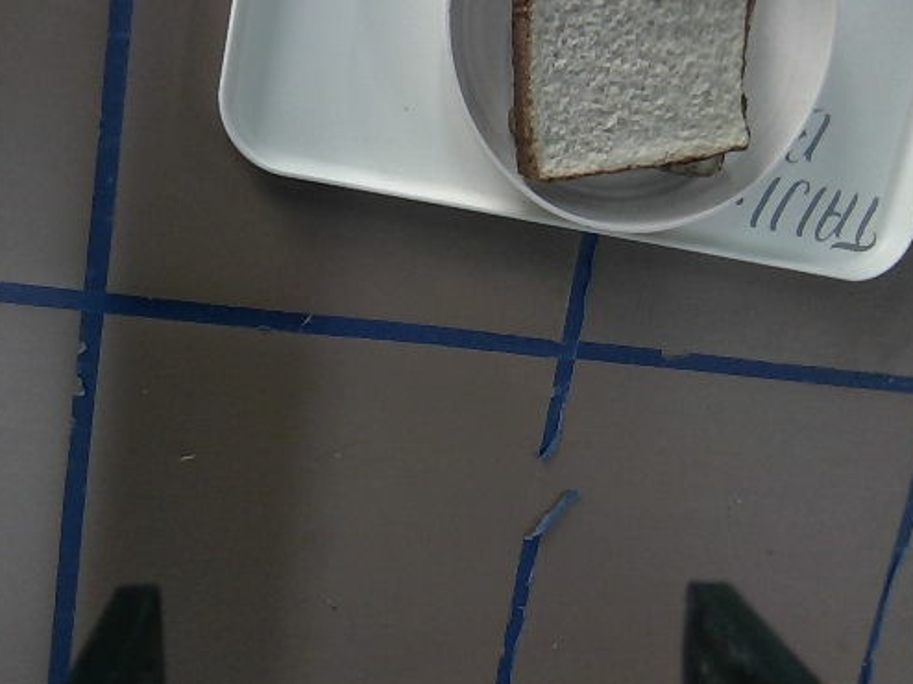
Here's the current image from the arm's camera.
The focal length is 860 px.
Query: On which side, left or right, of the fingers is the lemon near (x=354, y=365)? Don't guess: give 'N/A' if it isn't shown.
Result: N/A
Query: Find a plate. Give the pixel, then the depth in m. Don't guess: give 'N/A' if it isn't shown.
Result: (x=477, y=37), 0.407 m
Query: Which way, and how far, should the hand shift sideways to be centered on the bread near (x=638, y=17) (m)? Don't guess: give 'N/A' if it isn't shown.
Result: 0.116 right
